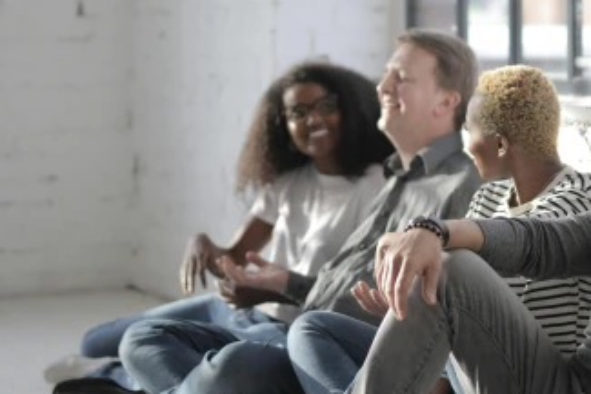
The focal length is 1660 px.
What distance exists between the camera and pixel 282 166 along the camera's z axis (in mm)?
4781

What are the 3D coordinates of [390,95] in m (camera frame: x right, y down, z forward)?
(0.24, -0.26, 4.19)

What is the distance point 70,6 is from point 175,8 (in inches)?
23.2

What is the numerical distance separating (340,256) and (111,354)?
1.09 meters

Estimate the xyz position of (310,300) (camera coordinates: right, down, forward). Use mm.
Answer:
(38, 265, 4291)

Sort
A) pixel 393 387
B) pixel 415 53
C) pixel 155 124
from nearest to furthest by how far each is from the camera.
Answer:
pixel 393 387 → pixel 415 53 → pixel 155 124

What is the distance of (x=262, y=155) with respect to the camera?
4.78 meters

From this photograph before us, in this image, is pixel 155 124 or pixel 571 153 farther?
pixel 155 124

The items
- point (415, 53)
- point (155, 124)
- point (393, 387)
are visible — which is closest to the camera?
point (393, 387)

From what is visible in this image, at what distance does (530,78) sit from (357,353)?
83 centimetres

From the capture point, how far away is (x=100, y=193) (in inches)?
280

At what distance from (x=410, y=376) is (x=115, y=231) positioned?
13.3 ft

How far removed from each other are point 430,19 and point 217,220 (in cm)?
124

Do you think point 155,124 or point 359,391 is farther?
point 155,124

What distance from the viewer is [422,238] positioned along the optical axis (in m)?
3.15

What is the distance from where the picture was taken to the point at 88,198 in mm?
7084

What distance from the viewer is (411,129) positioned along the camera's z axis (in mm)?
4183

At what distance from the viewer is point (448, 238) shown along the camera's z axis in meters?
3.21

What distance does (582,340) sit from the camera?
3.49 metres

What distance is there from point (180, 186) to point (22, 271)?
83 centimetres

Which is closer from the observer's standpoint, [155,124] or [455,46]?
[455,46]

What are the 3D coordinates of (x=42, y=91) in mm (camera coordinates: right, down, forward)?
(-1049, -441, 6984)

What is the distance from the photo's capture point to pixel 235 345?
4.13m
